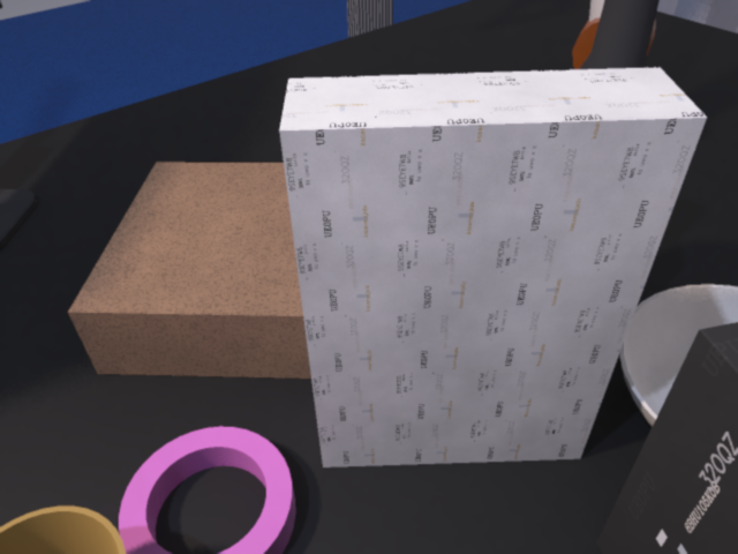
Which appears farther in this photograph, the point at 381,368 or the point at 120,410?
the point at 120,410

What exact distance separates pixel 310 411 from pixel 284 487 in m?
0.08

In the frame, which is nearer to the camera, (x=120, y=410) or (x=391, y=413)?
(x=391, y=413)

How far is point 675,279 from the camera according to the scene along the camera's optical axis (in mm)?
573

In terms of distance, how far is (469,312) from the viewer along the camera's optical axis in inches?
13.17

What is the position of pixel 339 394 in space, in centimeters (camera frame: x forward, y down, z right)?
(37.9, 7.2, -1.8)

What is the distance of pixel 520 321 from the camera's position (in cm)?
34.0

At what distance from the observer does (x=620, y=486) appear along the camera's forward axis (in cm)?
41.8

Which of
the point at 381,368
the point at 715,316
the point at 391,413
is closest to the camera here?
the point at 381,368

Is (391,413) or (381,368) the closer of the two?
(381,368)

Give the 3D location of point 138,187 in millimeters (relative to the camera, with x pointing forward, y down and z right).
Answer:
(712, -104, -267)

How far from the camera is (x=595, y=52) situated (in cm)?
37.0

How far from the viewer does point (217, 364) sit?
0.49 m

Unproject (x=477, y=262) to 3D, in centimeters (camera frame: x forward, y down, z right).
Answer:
(31.1, -0.7, 5.5)

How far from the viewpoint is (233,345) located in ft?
1.55

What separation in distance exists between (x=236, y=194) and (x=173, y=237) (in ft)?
0.25

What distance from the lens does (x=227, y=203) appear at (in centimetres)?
55.6

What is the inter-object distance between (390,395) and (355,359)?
40 millimetres

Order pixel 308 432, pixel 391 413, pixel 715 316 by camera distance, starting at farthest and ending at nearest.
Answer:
pixel 715 316
pixel 308 432
pixel 391 413

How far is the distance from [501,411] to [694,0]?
1531mm

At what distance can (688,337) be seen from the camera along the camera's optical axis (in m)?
0.50

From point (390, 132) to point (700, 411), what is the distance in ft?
0.60

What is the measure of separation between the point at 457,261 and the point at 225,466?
0.24m
